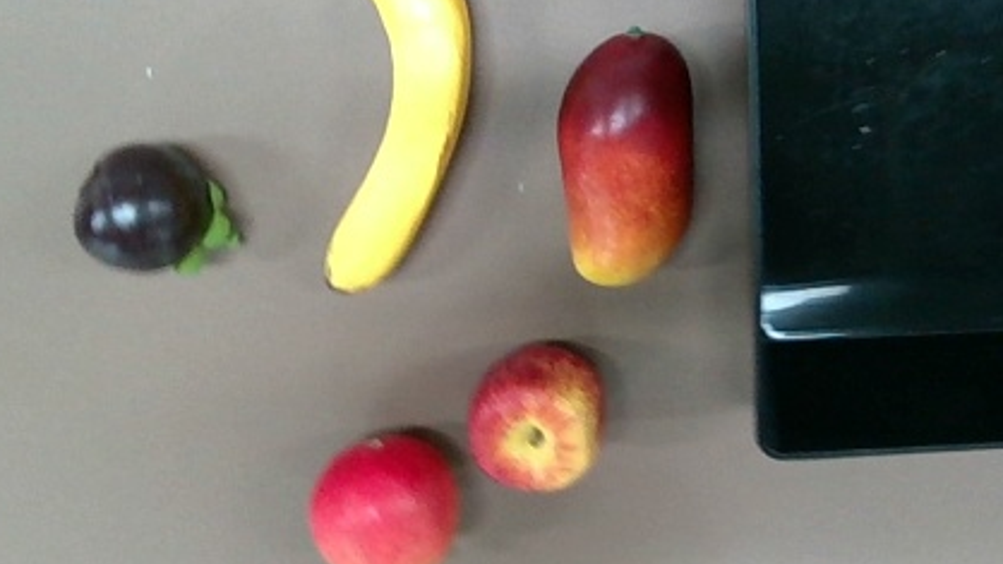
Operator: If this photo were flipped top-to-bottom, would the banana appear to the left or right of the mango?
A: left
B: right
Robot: A: left
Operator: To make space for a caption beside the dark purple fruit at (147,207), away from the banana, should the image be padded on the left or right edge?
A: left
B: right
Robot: A: left
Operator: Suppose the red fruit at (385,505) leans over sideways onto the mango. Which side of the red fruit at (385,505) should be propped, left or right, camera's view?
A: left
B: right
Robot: B: right
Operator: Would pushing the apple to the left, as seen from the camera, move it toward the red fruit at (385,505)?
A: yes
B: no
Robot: A: yes
